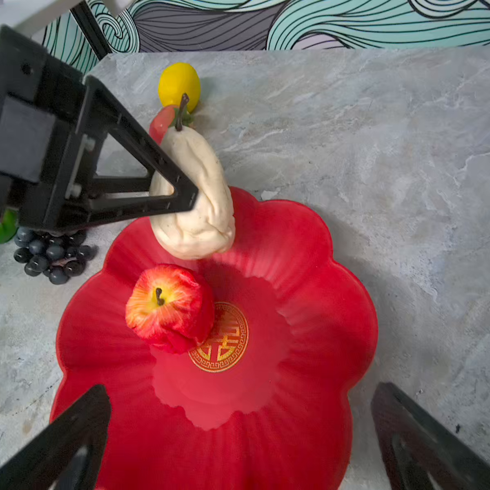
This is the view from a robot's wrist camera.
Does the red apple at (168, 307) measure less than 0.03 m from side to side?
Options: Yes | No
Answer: No
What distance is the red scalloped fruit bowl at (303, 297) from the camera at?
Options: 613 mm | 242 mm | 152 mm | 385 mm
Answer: 242 mm
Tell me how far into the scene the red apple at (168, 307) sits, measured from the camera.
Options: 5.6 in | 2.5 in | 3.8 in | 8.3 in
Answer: 8.3 in
